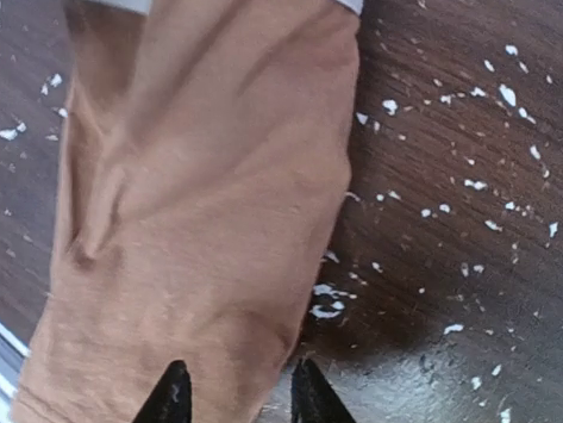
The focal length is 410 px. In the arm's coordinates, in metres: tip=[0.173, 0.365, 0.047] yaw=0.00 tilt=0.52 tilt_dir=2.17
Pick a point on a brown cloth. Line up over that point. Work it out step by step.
Brown cloth: pixel (204, 163)
Spot straight below the gripper: (263, 345)
Offset right in the picture ≈ -0.010 m
Offset up in the picture ≈ 0.055 m
Picture right, in the arm's axes = (cos(yaw), sin(yaw)) = (cos(0.00), sin(0.00)) = (1.000, 0.000)
Picture up, in the arm's axes = (-sin(yaw), cos(yaw)) = (0.000, 1.000)
Move = offset right · picture right + offset up · picture up = -0.010 · (1.000, 0.000) + 0.055 · (0.000, 1.000) = (-0.010, 0.055) m
Target = tip + move = (0.173, 0.365) + (-0.010, 0.055) = (0.163, 0.420) m
Distance to move = √((-0.010)² + 0.055²) = 0.056 m
Already lined up (within 0.02 m)? 0.056 ≥ 0.02, so no
